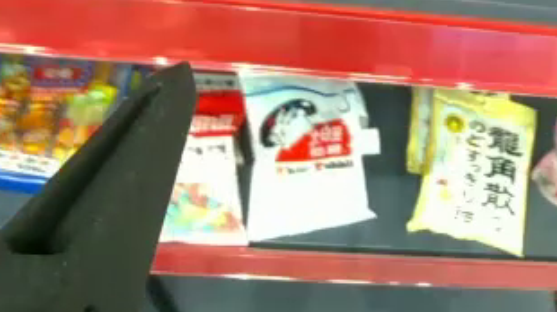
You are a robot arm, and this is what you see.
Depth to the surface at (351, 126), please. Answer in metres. 0.669 m
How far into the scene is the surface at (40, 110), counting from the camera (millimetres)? 698 mm
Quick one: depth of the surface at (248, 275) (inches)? 27.0 in
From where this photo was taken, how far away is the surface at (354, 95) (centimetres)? 68.9 cm
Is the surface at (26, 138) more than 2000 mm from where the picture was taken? no
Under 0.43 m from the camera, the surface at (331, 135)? no
